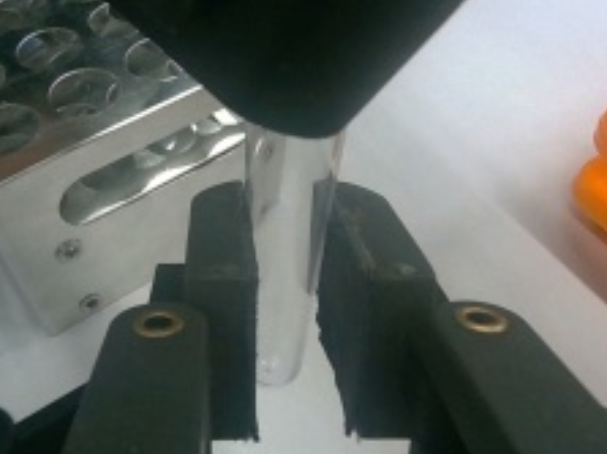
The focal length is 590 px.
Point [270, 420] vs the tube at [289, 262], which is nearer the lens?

the tube at [289, 262]

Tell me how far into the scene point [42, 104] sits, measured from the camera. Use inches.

6.0 in

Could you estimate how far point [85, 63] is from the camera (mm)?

162 mm

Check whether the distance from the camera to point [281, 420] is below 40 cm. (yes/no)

yes

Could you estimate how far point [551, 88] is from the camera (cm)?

28.2 cm

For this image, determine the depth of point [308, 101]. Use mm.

61 mm

